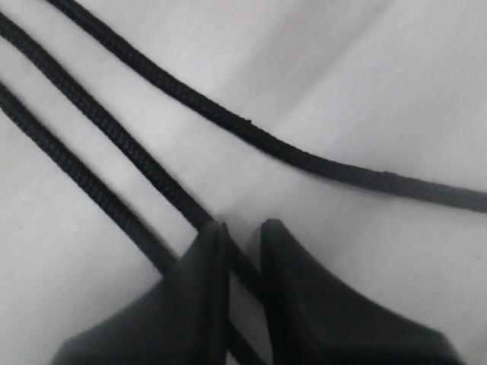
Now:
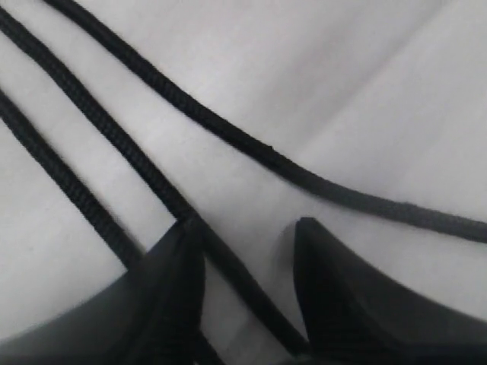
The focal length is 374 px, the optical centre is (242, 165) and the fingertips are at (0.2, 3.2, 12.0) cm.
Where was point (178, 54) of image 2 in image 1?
[154, 30]
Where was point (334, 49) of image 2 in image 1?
[312, 16]
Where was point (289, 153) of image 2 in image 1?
[269, 125]
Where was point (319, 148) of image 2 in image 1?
[300, 120]
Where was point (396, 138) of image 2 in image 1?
[378, 104]
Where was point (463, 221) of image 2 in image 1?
[443, 188]
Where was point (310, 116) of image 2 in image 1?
[290, 87]
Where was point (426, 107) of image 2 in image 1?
[408, 71]
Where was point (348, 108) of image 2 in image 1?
[327, 76]
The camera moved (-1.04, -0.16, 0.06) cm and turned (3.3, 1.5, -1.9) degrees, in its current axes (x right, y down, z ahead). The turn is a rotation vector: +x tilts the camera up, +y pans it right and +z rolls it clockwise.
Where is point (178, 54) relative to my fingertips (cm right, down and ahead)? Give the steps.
In image 1: (154, 30)
Lens distortion: small
Without the rotation = (154, 30) rotated by (-3.3, -1.5, 1.9) degrees = (150, 50)
Disparity in x = 150 − 178 = -28 px
Pixels from centre = 150 − 242 = -92 px
Depth = (focal length × move right − pixels from centre × move ahead) / disparity = (374 × (-1.04) − (-92) × 0.06) / (-28) = (-388.96 − (-5.52)) / (-28) = -383.44 / (-28) = 13.7 cm
Right of the camera = (x − centre x) × depth / focal length = (178 − 242) × 13.7 / 374 = -2.3 cm
Down from the camera = (y − centre y) × depth / focal length = (54 − 165) × 13.7 / 374 = -4.1 cm
Offset = (right, down, depth) − fingertips = (-2.3, -4.1, 13.7) − (0.2, 3.2, 12.0) = (-2.5, -7.3, 1.7) cm
Would closing now pinch that exact spot? no
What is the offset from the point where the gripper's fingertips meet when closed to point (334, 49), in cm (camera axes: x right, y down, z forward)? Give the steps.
In image 1: (312, 16)
Lens distortion: small
Without the rotation = (312, 16) rotated by (-3.3, -1.5, 1.9) degrees = (305, 43)
Disparity in x = 305 − 334 = -29 px
Pixels from centre = 305 − 242 = 63 px
Depth = (focal length × move right − pixels from centre × move ahead) / disparity = (374 × (-1.04) − 63 × 0.06) / (-29) = (-388.96 − 3.78) / (-29) = -392.74 / (-29) = 13.5 cm
Right of the camera = (x − centre x) × depth / focal length = (334 − 242) × 13.5 / 374 = 3.3 cm
Down from the camera = (y − centre y) × depth / focal length = (49 − 165) × 13.5 / 374 = -4.2 cm
Offset = (right, down, depth) − fingertips = (3.3, -4.2, 13.5) − (0.2, 3.2, 12.0) = (3.1, -7.4, 1.5) cm
Would closing now pinch that exact spot? no
